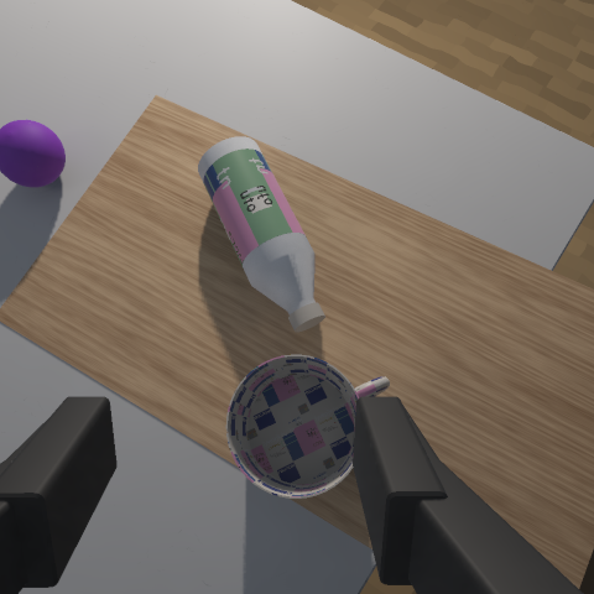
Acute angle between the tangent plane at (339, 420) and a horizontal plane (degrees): 0
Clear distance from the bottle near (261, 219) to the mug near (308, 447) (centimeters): 3.2
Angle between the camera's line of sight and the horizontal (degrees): 73
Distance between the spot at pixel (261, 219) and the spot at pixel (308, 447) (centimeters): 20.1
